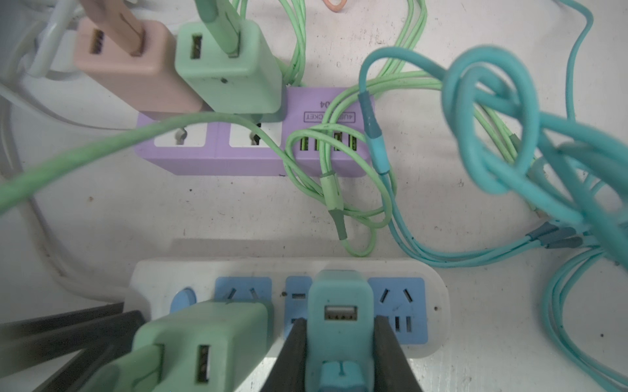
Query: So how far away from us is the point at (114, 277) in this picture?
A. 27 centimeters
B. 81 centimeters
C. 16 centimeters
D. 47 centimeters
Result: C.
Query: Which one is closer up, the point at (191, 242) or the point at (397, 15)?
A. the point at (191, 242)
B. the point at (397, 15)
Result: A.
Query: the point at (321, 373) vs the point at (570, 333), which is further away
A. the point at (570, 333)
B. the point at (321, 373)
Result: A.
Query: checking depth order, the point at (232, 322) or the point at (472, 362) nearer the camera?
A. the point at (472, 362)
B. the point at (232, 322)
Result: B.
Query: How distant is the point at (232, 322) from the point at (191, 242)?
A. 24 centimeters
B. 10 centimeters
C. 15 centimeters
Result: B.
